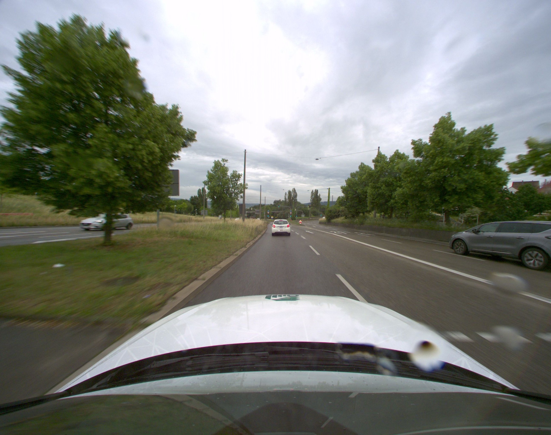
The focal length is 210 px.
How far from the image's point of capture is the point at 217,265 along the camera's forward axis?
234 inches

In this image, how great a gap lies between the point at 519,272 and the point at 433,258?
226 cm

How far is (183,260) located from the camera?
6566 millimetres

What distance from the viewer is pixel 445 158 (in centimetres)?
1449

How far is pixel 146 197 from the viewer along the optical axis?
883cm

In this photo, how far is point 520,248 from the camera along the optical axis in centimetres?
729

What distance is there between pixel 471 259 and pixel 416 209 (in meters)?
12.2

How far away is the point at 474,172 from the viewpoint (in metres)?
14.3

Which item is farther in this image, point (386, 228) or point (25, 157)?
point (386, 228)

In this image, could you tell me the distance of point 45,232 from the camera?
46.2 feet

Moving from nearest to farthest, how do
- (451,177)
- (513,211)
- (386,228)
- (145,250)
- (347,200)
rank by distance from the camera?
(145,250) < (451,177) < (386,228) < (347,200) < (513,211)

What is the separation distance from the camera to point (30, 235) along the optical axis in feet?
39.5

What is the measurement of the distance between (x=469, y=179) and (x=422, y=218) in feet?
15.2

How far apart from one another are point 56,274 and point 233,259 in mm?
4224

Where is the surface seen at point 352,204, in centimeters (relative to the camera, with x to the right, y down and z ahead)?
(1260, -209, 3574)

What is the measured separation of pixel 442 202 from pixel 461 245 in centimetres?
923

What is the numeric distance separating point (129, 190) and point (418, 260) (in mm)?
10695

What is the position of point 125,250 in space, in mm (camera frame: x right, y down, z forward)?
(-5364, 1196, 7204)

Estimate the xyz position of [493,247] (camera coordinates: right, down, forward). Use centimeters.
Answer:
(854, 123, 822)

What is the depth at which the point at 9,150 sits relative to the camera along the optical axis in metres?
6.13

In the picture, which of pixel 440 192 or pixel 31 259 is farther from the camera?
pixel 440 192

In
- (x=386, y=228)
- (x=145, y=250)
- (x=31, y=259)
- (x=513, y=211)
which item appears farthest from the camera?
(x=513, y=211)
